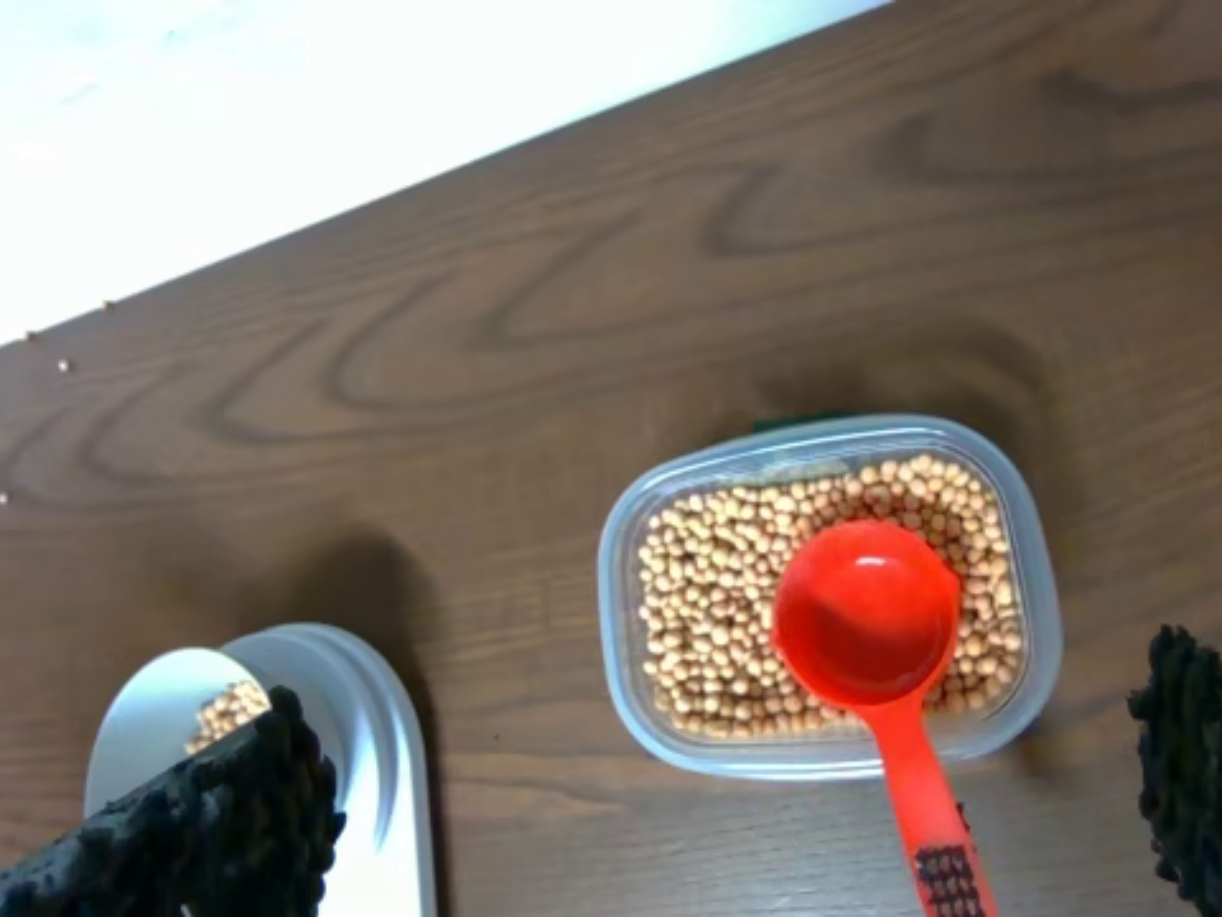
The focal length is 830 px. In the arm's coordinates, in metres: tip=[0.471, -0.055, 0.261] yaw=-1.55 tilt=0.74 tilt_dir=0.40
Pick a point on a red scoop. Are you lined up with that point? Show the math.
Red scoop: pixel (869, 599)
Spot straight below the gripper: (896, 698)
Gap right in the image ≈ -0.010 m
Gap up in the image ≈ 0.033 m
Image right, in the arm's axes = (cos(yaw), sin(yaw)) = (cos(-1.55), sin(-1.55)) = (0.021, -1.000)
Image up, in the arm's axes = (-sin(yaw), cos(yaw)) = (1.000, 0.021)
Move = gap right × image right + gap up × image up = -0.010 × (0.021, -1.000) + 0.033 × (1.000, 0.021) = (0.033, 0.011) m
New position = tip + move = (0.471, -0.055) + (0.033, 0.011) = (0.504, -0.044) m
Length of the move = √(0.033² + 0.011²) = 0.035 m
Lined up (within 0.02 m)? 0.035 ≥ 0.02, so no
